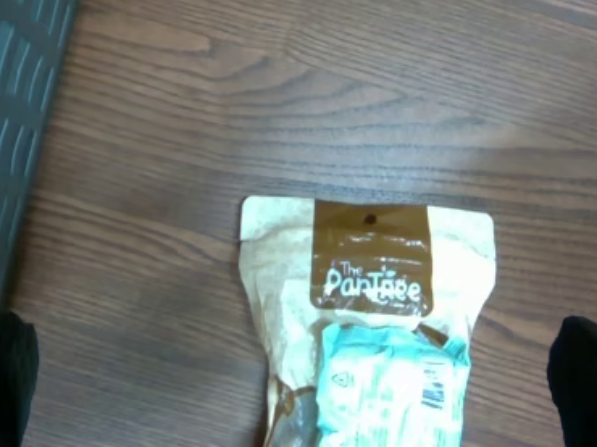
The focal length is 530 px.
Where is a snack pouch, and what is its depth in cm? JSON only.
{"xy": [368, 276], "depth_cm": 29.6}
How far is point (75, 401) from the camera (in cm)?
31.5
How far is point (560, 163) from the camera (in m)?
0.35
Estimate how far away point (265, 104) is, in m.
0.34
